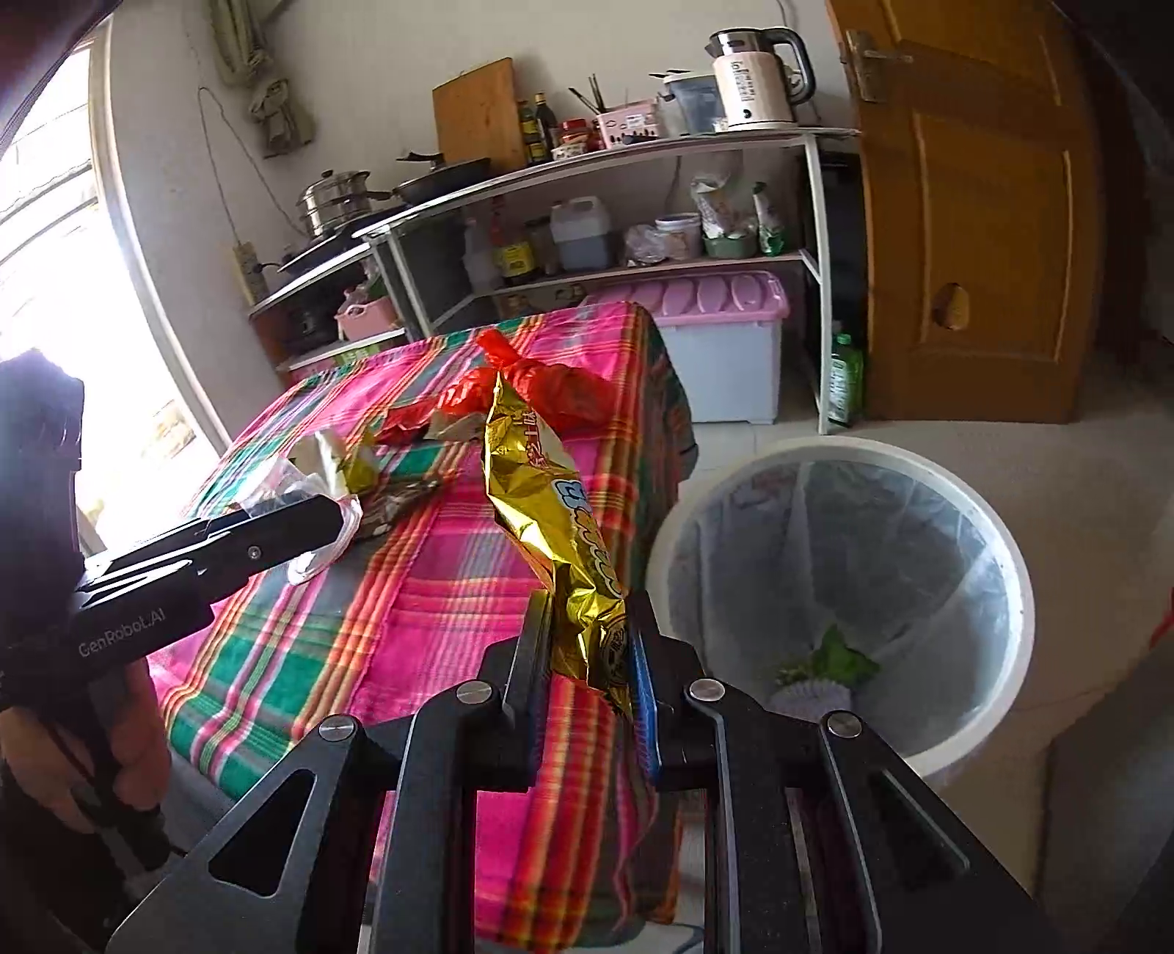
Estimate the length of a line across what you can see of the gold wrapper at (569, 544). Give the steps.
Actual size ≈ 2.2 cm
Edge pixels: (527, 560), (600, 533)
Size in the image = sqrt((600 - 527)^2 + (560 - 533)^2) = 78 px
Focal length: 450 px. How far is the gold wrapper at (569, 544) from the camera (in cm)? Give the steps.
Distance from the camera = focal length * actual size / size in the image = 450 * 2.2 / 78 = 12.7 cm
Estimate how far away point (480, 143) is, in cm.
102.3
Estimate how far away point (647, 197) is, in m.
1.11
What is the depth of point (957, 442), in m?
0.86
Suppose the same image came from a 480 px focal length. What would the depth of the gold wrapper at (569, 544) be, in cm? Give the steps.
Distance from the camera = focal length * actual size / size in the image = 480 * 2.2 / 78 = 13.5 cm
